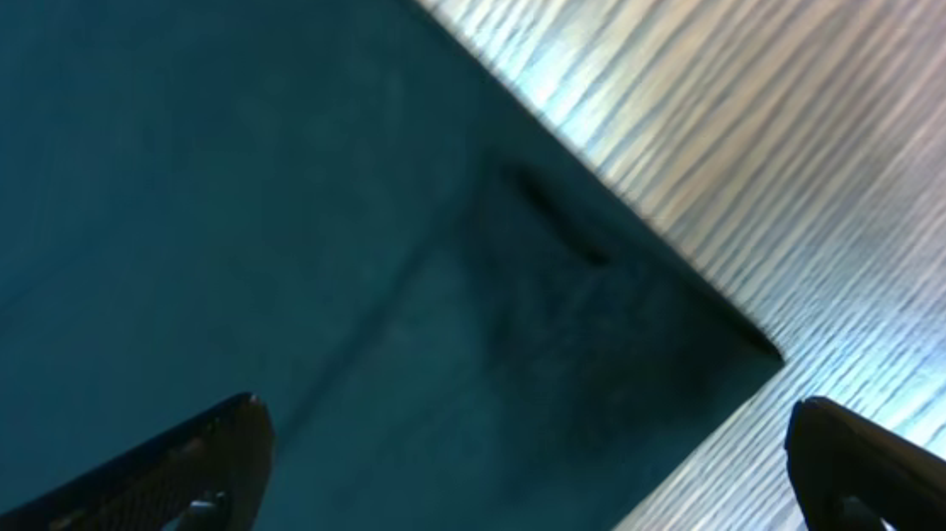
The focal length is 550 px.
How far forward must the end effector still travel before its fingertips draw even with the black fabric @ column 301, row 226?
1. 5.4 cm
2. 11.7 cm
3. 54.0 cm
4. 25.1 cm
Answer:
2. 11.7 cm
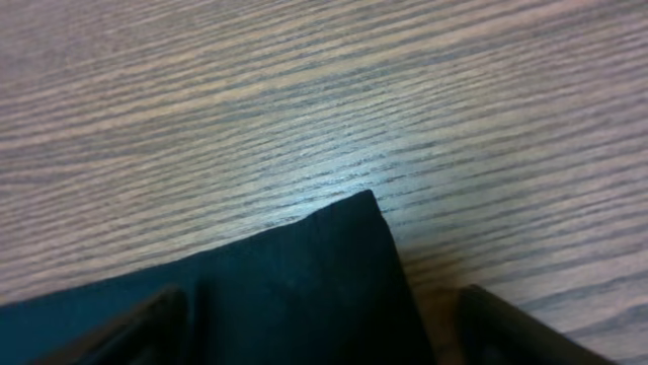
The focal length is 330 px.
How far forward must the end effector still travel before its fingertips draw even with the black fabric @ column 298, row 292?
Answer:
0.8 cm
